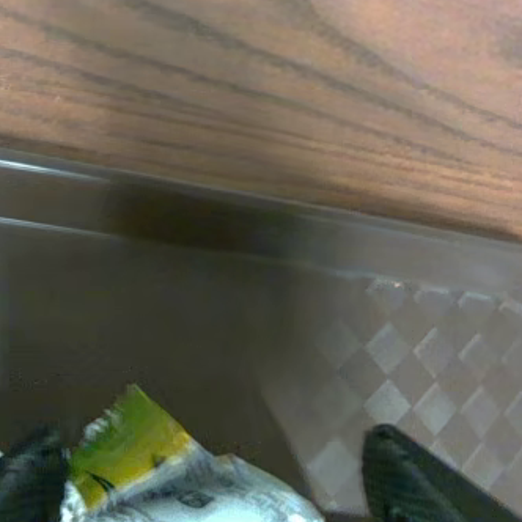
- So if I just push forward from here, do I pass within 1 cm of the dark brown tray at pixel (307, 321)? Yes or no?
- No
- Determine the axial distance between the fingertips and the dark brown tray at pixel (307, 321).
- The remaining forward travel before the fingers are even with the dark brown tray at pixel (307, 321) is 2.5 in.
